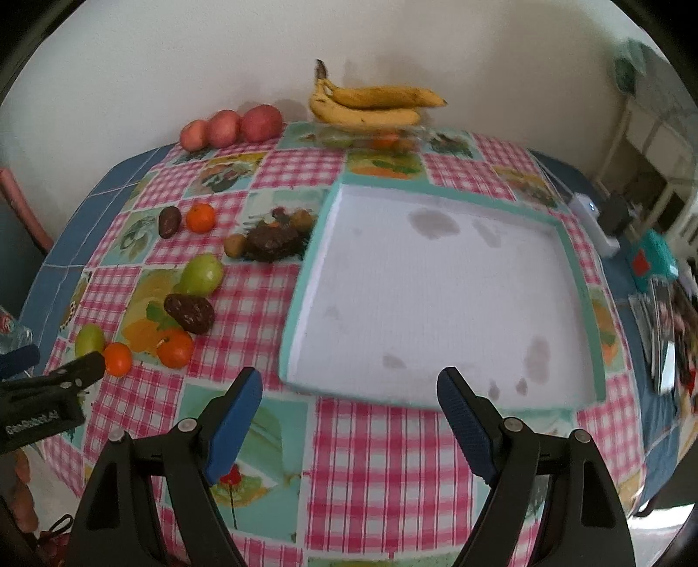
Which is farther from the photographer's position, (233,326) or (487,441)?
(233,326)

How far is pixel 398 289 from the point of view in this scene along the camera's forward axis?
23.7 centimetres

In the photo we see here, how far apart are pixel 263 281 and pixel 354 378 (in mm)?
127

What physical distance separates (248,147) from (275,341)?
381 millimetres

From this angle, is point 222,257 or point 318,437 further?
point 222,257

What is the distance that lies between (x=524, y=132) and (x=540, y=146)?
0.058m

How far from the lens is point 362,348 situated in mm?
212

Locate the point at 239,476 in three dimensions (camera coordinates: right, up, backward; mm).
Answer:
(-81, -133, -158)

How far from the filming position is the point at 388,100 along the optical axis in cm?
32.3

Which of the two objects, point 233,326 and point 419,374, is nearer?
point 419,374

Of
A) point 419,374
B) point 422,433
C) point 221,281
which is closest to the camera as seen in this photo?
point 422,433

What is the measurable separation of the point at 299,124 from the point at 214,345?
450mm

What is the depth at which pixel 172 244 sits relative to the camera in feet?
0.934

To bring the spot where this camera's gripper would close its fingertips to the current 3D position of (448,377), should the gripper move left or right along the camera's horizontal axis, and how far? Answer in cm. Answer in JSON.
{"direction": "right", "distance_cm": 3.9}

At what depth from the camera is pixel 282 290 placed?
24.4 cm

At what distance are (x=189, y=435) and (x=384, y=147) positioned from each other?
0.423 metres

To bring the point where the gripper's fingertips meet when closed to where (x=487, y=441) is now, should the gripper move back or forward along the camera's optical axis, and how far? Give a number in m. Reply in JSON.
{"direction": "back", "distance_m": 0.066}

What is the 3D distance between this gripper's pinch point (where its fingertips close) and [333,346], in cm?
8.5

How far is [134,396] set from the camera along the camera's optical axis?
18.5 centimetres

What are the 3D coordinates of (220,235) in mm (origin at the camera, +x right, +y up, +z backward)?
(-152, 76, -287)

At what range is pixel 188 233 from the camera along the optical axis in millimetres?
293

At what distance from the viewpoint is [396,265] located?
0.251m

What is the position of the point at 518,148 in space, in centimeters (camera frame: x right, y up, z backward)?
(35.0, 30.9, -40.3)

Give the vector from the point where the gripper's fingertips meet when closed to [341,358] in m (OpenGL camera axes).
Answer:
(-0.006, -0.010, -0.079)

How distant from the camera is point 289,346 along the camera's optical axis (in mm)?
190

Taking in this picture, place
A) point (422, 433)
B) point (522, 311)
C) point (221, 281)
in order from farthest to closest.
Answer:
1. point (221, 281)
2. point (522, 311)
3. point (422, 433)

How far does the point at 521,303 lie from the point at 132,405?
393 millimetres
